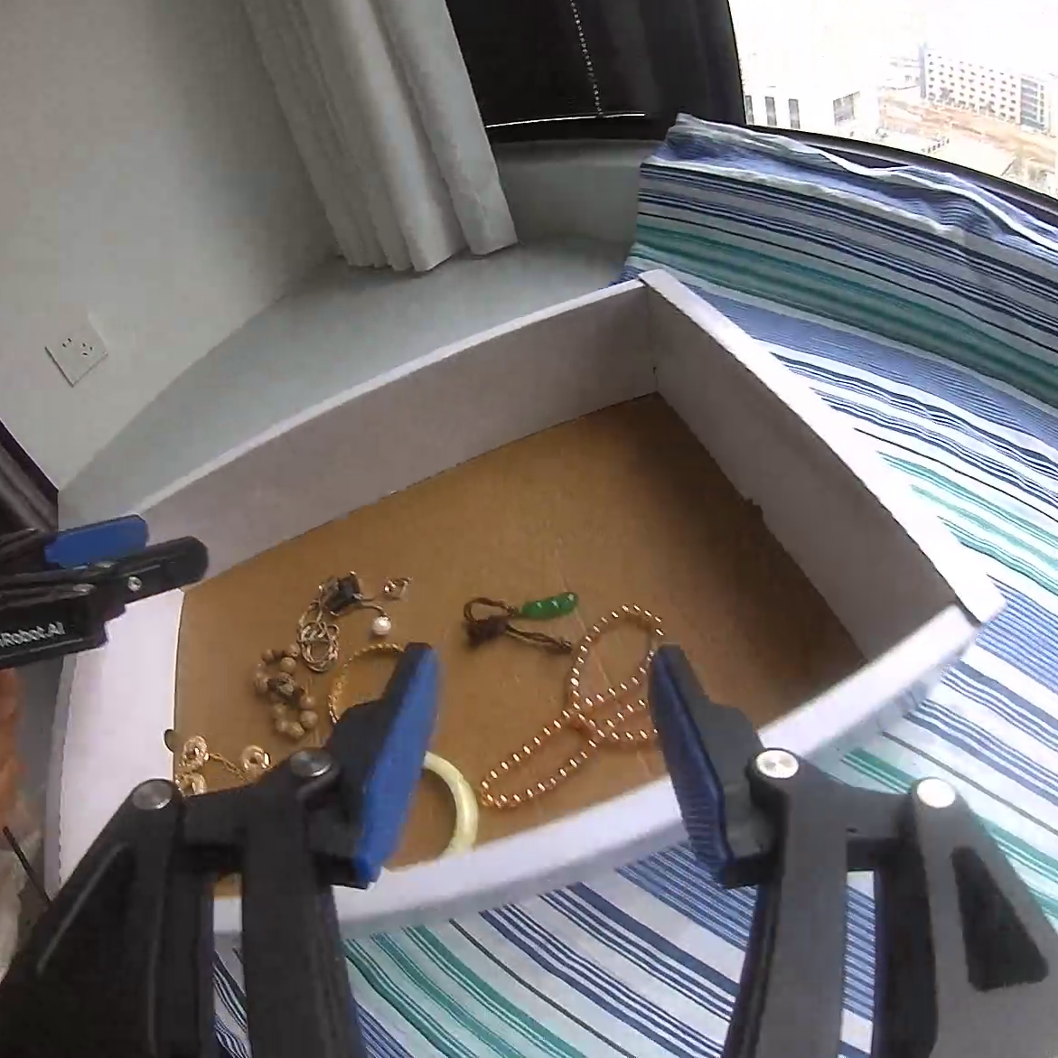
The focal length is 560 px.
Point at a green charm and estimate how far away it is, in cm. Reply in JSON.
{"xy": [552, 607], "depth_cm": 32.1}
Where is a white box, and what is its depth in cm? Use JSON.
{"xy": [889, 570], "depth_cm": 21.1}
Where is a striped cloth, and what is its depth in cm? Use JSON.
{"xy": [652, 937], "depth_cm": 19.6}
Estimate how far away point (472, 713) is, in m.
0.292
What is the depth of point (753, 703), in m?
0.258
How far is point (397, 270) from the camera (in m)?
0.744
